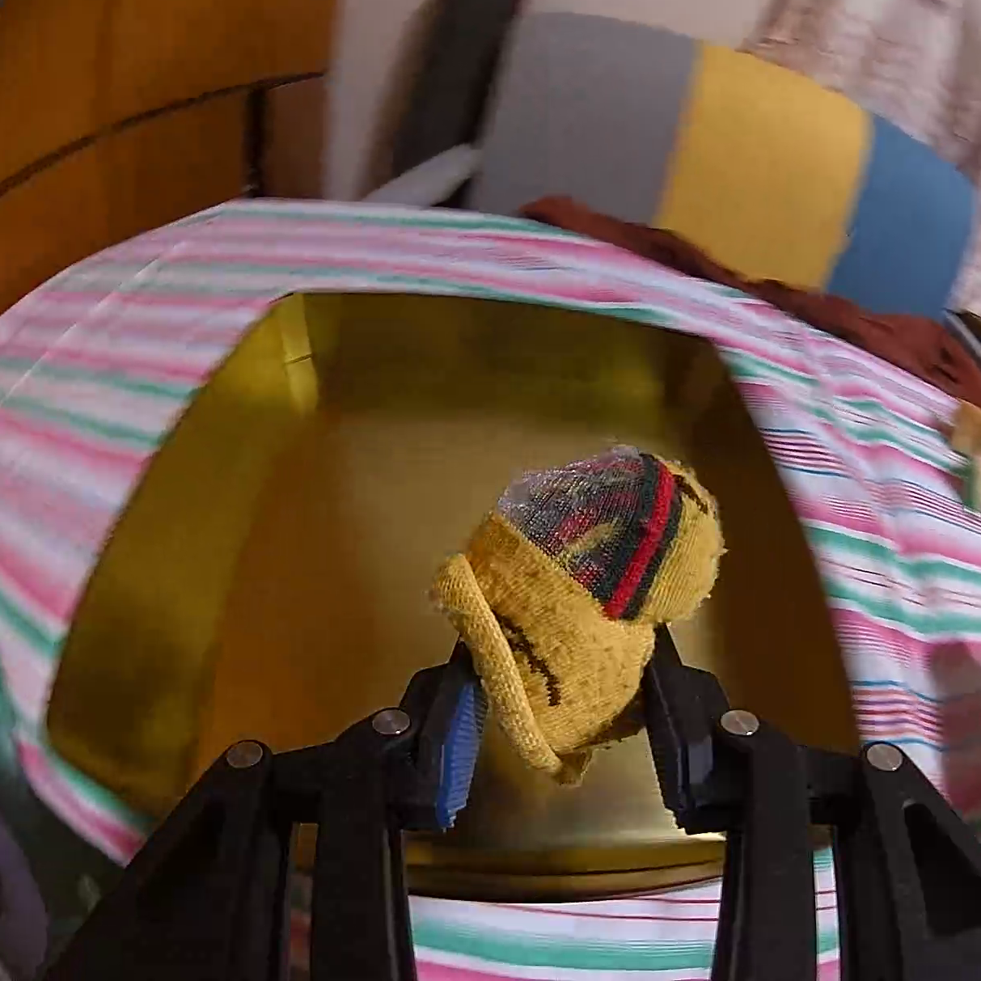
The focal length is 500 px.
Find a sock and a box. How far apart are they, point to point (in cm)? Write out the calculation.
Sock: at (583, 585), depth ≈ 9.6 cm
Box: at (268, 545), depth ≈ 19.4 cm
Offset across the image ≈ 13.6 cm
Depth offset = 19.4 − 9.6 = 9.8 cm
Distance = √(offset across the image² + depth offset²) = √(13.6² + 9.8²) = 16.8 cm
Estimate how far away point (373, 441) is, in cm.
24.5
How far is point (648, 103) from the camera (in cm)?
70.7
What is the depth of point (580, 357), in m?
0.289
